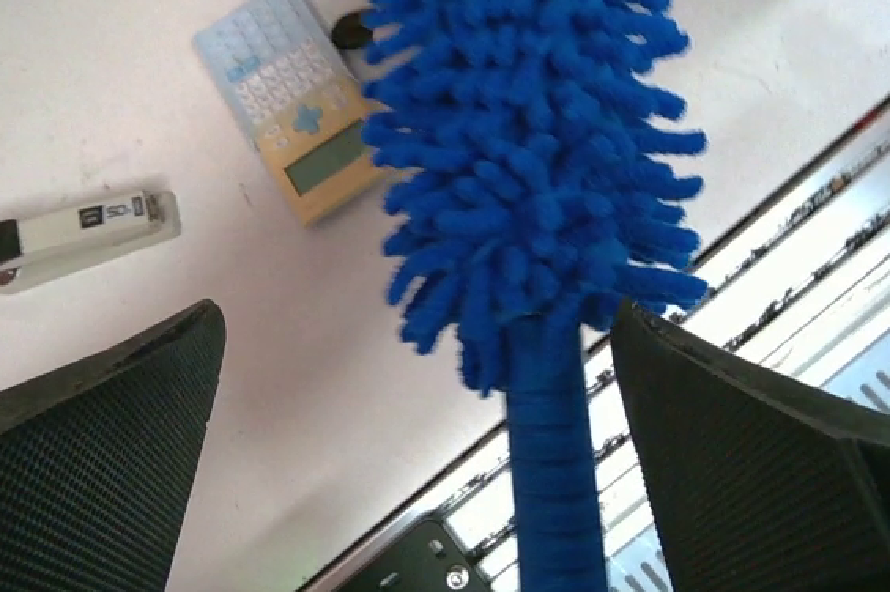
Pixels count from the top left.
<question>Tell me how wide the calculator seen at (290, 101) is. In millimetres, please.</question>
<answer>79 millimetres wide.</answer>
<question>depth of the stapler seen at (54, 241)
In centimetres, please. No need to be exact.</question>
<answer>Depth: 39 centimetres.</answer>
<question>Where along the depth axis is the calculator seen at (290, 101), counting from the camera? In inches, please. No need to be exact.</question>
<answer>About 16 inches from the camera.</answer>
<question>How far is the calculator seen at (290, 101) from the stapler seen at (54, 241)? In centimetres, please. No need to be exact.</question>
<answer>It's about 17 centimetres.</answer>
